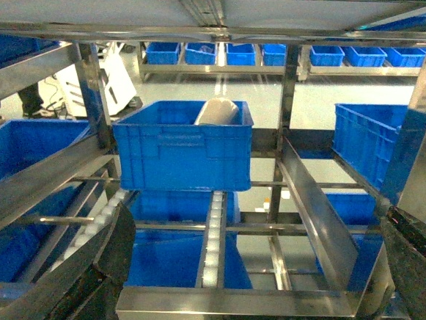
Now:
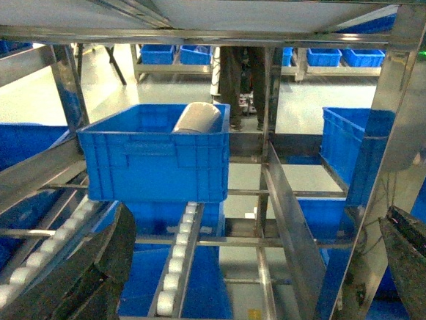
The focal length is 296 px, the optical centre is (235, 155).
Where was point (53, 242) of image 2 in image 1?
[95, 226]
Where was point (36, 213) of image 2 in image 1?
[60, 205]
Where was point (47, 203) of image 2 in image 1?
[70, 196]
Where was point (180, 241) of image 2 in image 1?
[213, 225]
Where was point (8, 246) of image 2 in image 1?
[37, 235]
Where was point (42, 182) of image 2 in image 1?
[71, 174]
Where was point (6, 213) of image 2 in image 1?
[38, 203]
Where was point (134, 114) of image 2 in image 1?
[154, 110]
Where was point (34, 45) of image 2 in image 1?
[62, 43]
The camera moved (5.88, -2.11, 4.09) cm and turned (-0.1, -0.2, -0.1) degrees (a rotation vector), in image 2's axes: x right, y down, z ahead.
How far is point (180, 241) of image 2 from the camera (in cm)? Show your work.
Same point in image 1: (213, 225)
Lens distortion: small
Corrected for the turn = (213, 225) rotated by (0.1, 0.2, 0.1) degrees = (214, 224)
Shift in x = 214 - 180 = 34 px
Pixels from centre = 214 - 235 = -21 px
Depth = (focal length × move right - pixels from centre × move ahead) / shift = (296 × 5.88 - (-21) × 4.09) / 34 = (1740.48 - (-85.89)) / 34 = 1826.37 / 34 = 53.7 cm
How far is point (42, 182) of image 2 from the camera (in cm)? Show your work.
Same point in image 1: (71, 174)
Lens distortion: small
Corrected for the turn = (71, 174) rotated by (0.1, 0.2, 0.1) degrees = (72, 173)
Shift in x = 72 - 42 = 30 px
Pixels from centre = 72 - 235 = -163 px
Depth = (focal length × move right - pixels from centre × move ahead) / shift = (296 × 5.88 - (-163) × 4.09) / 30 = (1740.48 - (-666.67)) / 30 = 2407.15 / 30 = 80.2 cm
